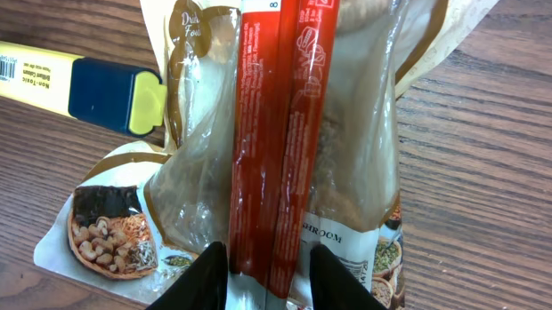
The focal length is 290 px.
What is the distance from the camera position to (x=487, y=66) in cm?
11.2

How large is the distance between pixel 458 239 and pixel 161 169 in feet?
0.403

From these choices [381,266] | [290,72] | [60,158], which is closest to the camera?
[290,72]

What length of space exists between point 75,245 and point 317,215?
89 millimetres

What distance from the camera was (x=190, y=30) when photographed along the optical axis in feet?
0.346

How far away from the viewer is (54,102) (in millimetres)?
111

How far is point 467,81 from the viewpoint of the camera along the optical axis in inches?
4.47

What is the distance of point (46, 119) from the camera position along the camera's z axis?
146mm

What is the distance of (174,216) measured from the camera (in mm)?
104

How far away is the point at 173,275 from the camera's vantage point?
10.9 centimetres

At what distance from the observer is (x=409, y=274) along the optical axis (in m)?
0.125

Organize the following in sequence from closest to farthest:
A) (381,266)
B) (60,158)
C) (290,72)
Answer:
(290,72) → (381,266) → (60,158)

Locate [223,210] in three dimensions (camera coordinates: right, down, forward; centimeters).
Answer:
(-1.7, 1.9, 9.7)

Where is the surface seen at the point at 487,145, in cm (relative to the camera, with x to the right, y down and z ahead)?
(8.4, -0.4, 11.5)

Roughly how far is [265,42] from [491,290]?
0.438ft

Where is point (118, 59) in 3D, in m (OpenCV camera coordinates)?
(-0.076, -0.046, 0.137)

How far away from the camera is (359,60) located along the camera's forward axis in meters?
0.088

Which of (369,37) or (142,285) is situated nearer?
(369,37)

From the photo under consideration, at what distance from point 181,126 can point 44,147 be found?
0.307ft

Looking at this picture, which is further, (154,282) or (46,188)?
(46,188)

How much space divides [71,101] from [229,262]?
0.276 ft
